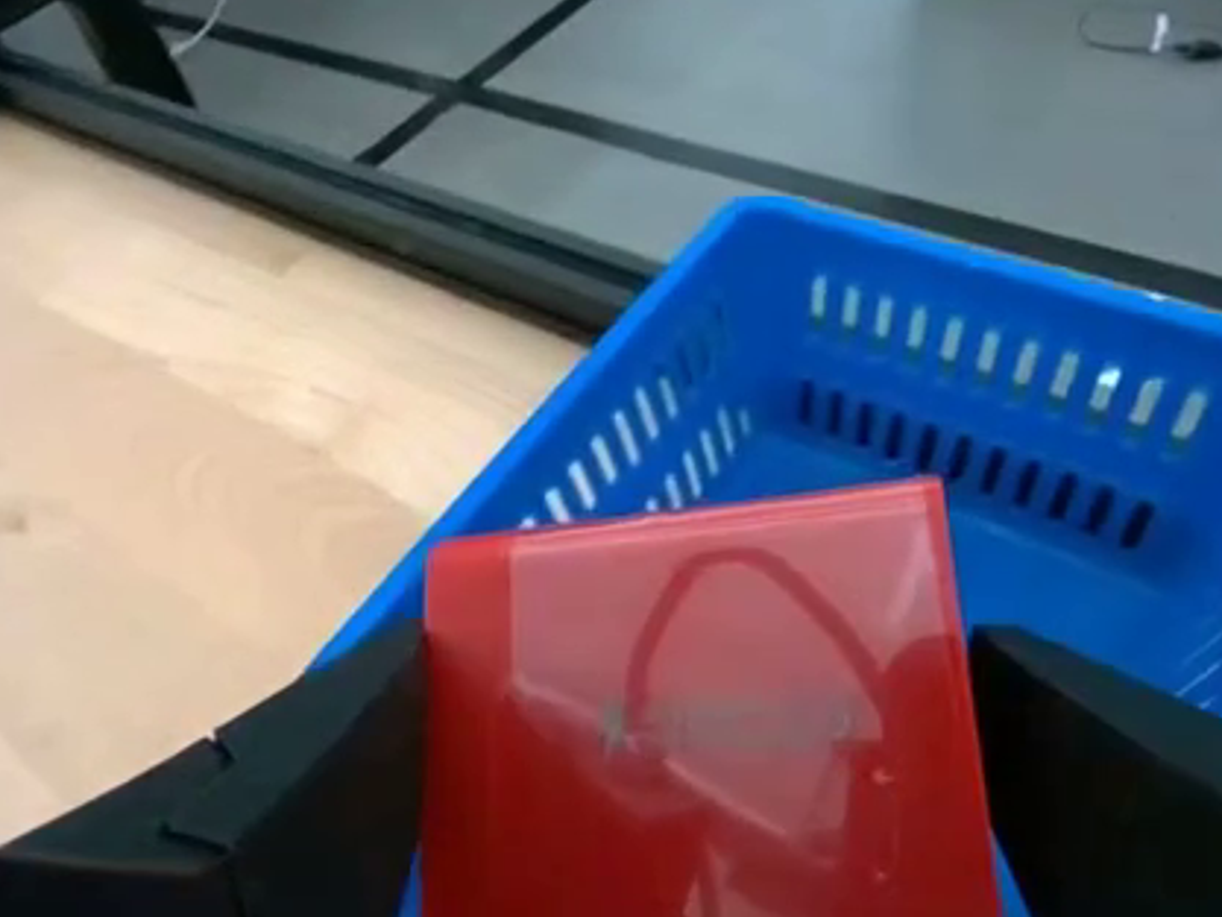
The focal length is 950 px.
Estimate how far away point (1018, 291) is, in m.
0.161
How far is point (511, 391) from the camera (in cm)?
24.6
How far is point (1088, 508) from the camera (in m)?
0.179
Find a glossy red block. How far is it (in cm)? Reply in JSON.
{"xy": [704, 810], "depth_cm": 8.5}
